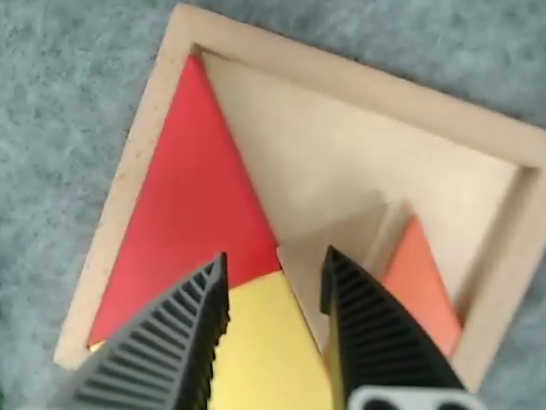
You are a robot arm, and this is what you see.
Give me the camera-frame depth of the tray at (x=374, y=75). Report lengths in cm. That's 12.4 cm.
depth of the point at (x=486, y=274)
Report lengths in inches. 4.8 in, roughly.
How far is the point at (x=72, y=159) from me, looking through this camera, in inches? Around 6.0 in.
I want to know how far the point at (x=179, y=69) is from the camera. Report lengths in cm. Its depth is about 13.4 cm.
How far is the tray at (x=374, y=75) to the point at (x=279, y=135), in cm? Estimated: 3.2 cm.
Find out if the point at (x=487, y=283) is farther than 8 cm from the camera Yes
